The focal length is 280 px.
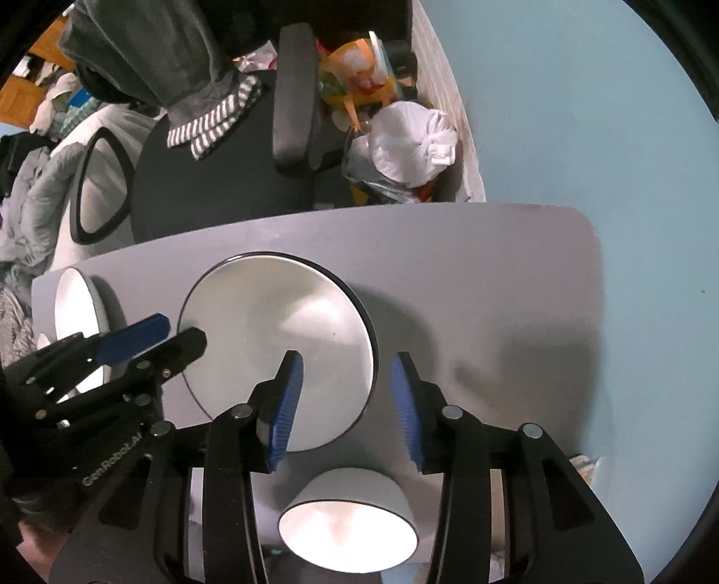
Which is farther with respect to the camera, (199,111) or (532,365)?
(199,111)

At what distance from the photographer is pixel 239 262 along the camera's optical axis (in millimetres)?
131

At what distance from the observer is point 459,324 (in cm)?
18.6

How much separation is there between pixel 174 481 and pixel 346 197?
0.789 m

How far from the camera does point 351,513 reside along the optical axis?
205 millimetres

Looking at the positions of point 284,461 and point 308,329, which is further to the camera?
point 284,461

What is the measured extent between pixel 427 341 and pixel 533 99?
0.961 ft

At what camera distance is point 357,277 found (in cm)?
19.6

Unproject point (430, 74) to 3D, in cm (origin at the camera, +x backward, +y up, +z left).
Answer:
(-56.5, 60.6, -22.6)

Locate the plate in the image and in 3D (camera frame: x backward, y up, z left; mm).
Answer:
(279,332), at (-175, -26, 45)

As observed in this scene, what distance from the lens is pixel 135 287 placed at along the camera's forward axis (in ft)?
0.765

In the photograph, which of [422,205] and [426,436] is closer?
[426,436]

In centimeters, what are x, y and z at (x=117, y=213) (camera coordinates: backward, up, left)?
(-47.0, 19.3, 55.6)

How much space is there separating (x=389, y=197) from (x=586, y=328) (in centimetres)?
54.7

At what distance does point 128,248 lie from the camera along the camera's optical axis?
23.3 cm

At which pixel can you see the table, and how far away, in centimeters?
(472, 279), 18.2 centimeters

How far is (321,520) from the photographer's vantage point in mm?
199

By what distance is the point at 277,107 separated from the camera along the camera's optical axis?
258 mm
